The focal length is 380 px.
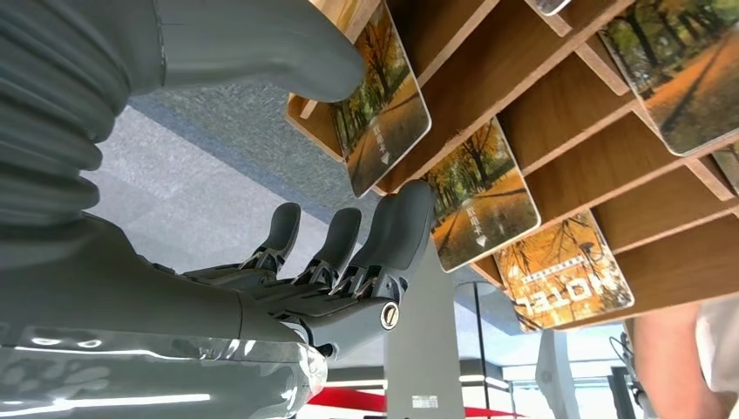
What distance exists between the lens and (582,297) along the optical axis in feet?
0.48

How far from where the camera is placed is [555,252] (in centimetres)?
15.4

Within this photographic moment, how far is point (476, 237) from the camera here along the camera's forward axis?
145 millimetres

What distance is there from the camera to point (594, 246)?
14.1 cm

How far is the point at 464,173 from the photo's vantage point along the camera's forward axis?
0.15 m

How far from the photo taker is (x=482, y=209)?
142 mm

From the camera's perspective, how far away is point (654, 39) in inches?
3.73
